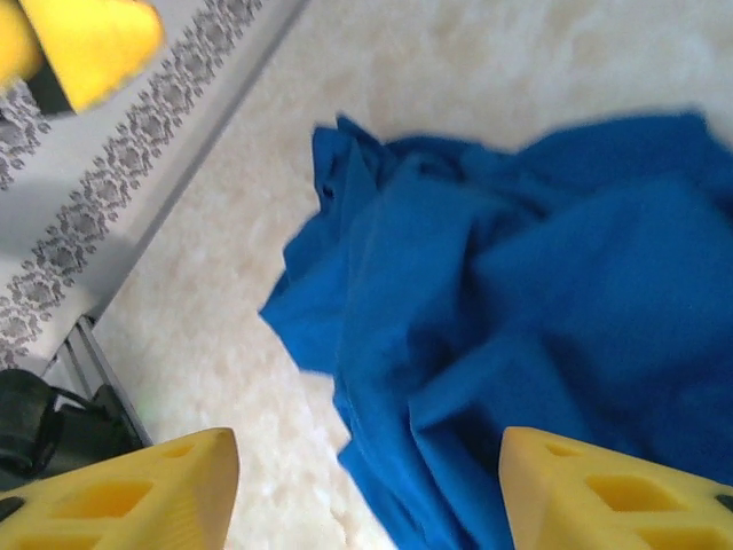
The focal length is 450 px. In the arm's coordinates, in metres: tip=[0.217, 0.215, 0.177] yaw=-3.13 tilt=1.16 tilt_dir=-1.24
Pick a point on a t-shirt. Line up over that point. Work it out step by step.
T-shirt: pixel (550, 311)
Where the gripper would land: (580, 522)
Error right in the image ≈ 0.025 m, ignoring height (the point only appears left of the landing spot because of the viewpoint)
Error up in the image ≈ 0.069 m
Image right, in the arm's axes = (cos(yaw), sin(yaw)) = (cos(-3.13), sin(-3.13)) = (-1.000, -0.012)
Image up, in the arm's axes = (-sin(yaw), cos(yaw)) = (0.012, -1.000)
Move = error right × image right + error up × image up = 0.025 × (-1.000, -0.012) + 0.069 × (0.012, -1.000) = (-0.024, -0.069) m
New position = tip + move = (0.217, 0.215) + (-0.024, -0.069) = (0.193, 0.146) m
Distance to move = √((-0.024)² + (-0.069)²) = 0.073 m
Lined up before the move (within 0.02 m)? 0.073 ≥ 0.02, so no
